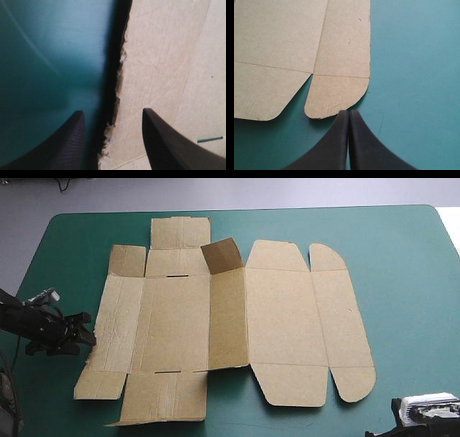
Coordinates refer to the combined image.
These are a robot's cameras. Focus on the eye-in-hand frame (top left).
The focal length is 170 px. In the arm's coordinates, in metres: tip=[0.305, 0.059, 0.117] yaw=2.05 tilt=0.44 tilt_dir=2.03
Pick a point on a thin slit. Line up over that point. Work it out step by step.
Thin slit: pixel (210, 139)
Where the gripper would land: (93, 97)
Offset right in the image ~ 0.173 m
Offset up in the image ~ -0.111 m
Image right, in the arm's axes = (cos(yaw), sin(yaw)) = (cos(2.05), sin(2.05)) = (-0.461, 0.887)
Image up, in the arm's axes = (-sin(yaw), cos(yaw)) = (-0.887, -0.461)
Move = offset right * image right + offset up * image up = 0.173 * (-0.461, 0.887) + (-0.111) * (-0.887, -0.461) = (0.019, 0.205) m
New position = tip + move = (0.305, 0.059) + (0.019, 0.205) = (0.324, 0.264) m
Length of the move = sqrt(0.019**2 + 0.205**2) = 0.206 m
Lined up already (within 0.02 m)? 0.206 >= 0.02, so no
